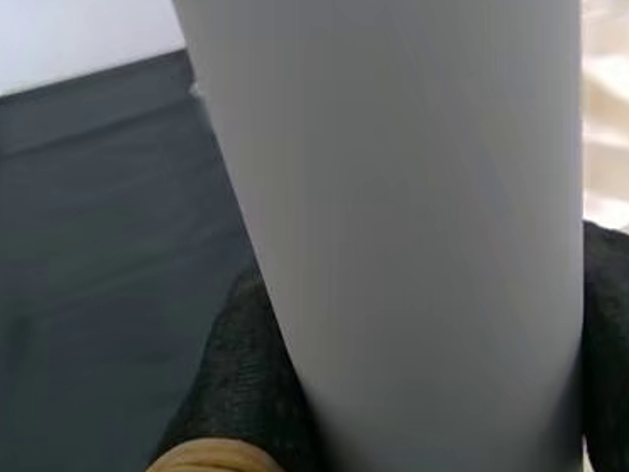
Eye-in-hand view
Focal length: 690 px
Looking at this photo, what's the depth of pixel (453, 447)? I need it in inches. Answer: Around 2.7 in
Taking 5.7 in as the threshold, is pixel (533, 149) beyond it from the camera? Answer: No
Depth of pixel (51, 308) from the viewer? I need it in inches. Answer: Around 14.6 in
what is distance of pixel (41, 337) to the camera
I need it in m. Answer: Around 0.351 m
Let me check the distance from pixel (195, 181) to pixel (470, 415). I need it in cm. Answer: Around 44.4 cm
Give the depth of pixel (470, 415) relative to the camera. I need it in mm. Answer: Around 66 mm
